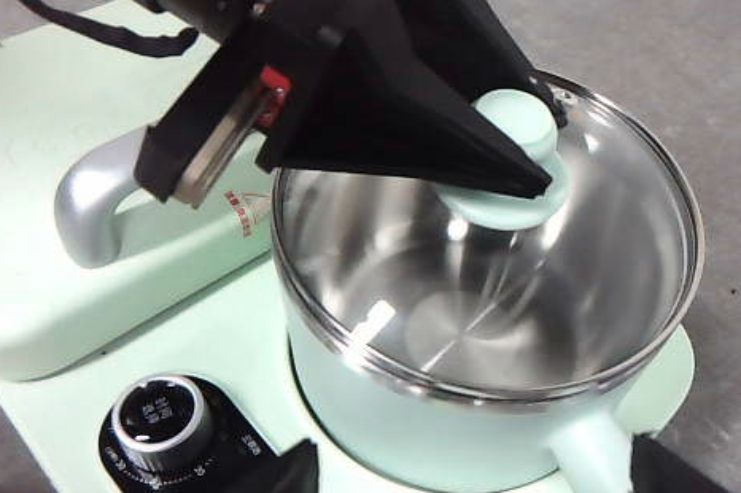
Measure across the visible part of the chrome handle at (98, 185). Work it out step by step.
True size ≈ 5.0 cm
Edges: (76, 261), (112, 141)
Size in pixels = √((112 − 76)² + (261 − 141)²) = 125 px
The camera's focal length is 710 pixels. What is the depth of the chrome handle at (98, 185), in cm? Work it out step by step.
Depth = focal length × true size / size in pixels = 710 × 5.0 / 125 = 28.4 cm
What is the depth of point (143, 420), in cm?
27.0
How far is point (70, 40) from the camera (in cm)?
36.7
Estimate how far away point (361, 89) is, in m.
0.188
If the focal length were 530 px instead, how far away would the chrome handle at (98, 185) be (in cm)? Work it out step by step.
Depth = focal length × true size / size in pixels = 530 × 5.0 / 125 = 21.2 cm
